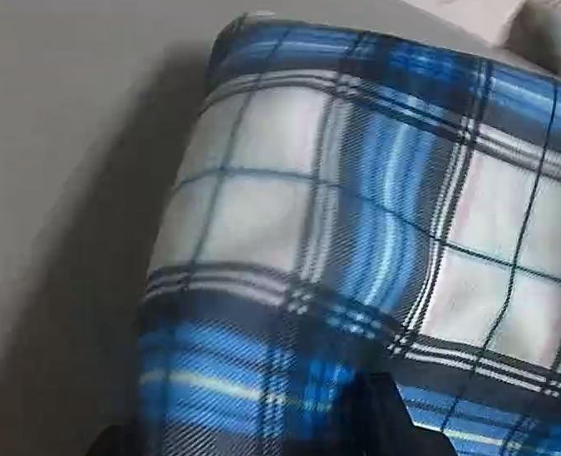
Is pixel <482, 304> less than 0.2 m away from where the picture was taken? yes
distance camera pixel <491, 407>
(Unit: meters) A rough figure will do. 0.12 m, roughly.
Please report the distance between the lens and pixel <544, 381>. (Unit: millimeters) Roughly 120 mm.
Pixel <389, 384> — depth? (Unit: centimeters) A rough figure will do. Around 10 cm.
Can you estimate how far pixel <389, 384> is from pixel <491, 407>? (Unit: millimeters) That's roughly 40 mm.
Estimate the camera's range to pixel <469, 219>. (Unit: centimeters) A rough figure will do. It's roughly 12 cm from the lens.
